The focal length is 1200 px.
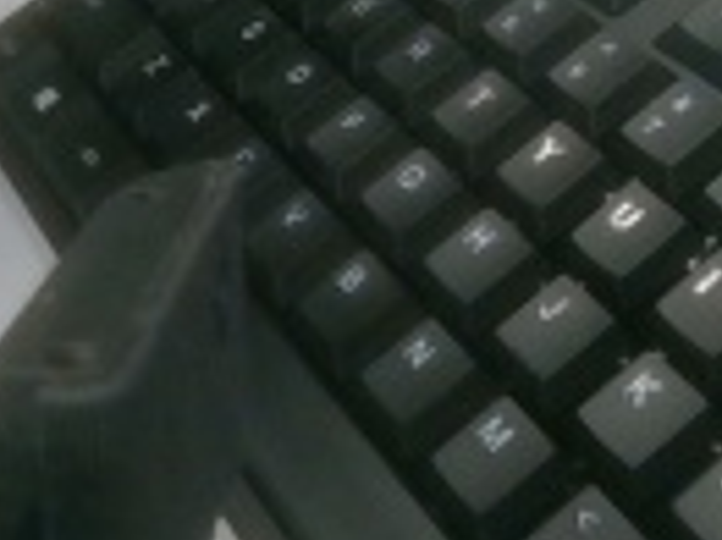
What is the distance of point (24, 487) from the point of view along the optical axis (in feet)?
0.240

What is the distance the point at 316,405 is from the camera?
0.184 meters

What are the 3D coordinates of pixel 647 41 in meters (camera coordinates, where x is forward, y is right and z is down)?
(0.203, 0.050, -0.040)

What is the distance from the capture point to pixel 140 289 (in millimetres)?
83

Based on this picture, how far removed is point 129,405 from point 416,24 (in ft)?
0.520

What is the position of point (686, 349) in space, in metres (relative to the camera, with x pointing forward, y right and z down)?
(0.167, 0.046, 0.011)

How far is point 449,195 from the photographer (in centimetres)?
19.5

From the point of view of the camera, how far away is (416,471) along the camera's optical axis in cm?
17.5

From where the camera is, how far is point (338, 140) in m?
0.210

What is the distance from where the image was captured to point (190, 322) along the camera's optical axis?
0.087 m

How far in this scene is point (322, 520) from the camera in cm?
17.3

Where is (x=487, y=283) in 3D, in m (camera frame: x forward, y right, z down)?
(0.182, 0.020, 0.002)

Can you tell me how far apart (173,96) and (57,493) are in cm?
16.8

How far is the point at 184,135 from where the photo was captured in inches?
8.92
